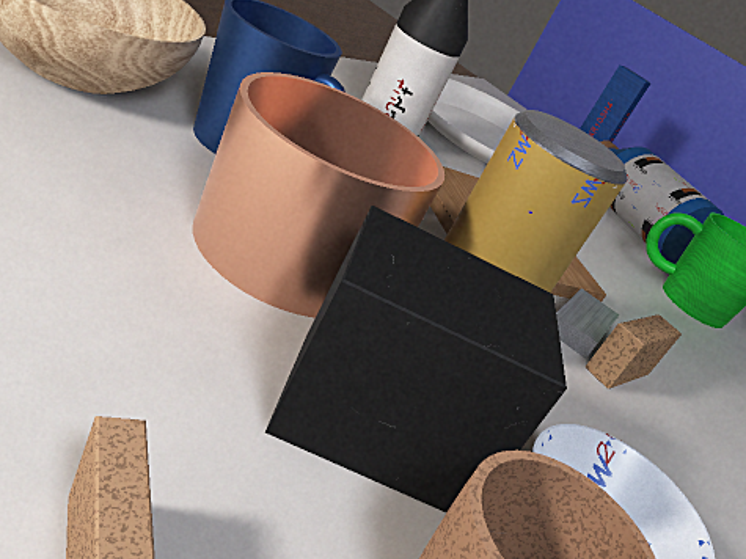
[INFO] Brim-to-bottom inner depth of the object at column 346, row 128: 0.073 meters
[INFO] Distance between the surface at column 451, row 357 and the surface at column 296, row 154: 0.120 meters
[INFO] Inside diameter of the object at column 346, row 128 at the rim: 0.102 meters
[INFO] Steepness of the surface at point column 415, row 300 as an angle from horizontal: 0 deg
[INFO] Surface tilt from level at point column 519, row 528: 86 deg
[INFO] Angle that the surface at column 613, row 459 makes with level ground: 44 deg
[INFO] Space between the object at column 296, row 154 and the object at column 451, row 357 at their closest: 0.018 meters
